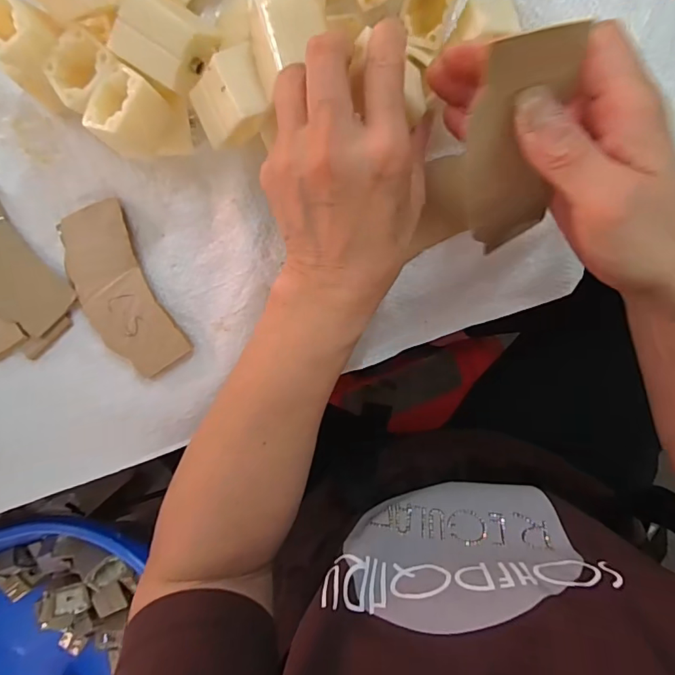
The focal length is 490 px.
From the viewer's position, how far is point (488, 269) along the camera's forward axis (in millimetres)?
307

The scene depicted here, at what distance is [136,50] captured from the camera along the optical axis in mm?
238

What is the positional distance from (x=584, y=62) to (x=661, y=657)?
0.777 feet

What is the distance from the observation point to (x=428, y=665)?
0.703 ft

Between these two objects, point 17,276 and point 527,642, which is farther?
point 17,276

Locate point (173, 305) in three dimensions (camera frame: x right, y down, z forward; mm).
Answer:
(-107, -21, 321)

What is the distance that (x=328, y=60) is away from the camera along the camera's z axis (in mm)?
199

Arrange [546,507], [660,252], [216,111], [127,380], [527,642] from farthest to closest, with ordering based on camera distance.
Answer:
[127,380] → [546,507] → [216,111] → [527,642] → [660,252]

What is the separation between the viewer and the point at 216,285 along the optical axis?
311 mm

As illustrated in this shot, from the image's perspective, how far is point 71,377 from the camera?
34.0 centimetres

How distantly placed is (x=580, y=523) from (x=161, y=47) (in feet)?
1.14

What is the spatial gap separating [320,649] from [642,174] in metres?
0.24

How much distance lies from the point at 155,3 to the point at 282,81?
77 mm

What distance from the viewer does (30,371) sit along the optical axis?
13.37 inches

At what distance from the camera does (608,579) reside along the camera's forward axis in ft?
0.77

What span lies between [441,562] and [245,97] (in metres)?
0.27

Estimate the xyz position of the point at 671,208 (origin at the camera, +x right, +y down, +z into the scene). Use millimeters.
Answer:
(130, -50, 185)

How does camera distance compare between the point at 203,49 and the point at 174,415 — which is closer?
the point at 203,49

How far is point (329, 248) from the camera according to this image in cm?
22.7

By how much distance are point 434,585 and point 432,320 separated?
0.524ft

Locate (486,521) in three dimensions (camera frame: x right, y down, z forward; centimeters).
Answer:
(9.2, 11.3, 29.5)

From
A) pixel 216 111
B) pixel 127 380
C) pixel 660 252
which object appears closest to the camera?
pixel 660 252

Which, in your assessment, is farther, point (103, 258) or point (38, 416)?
point (38, 416)
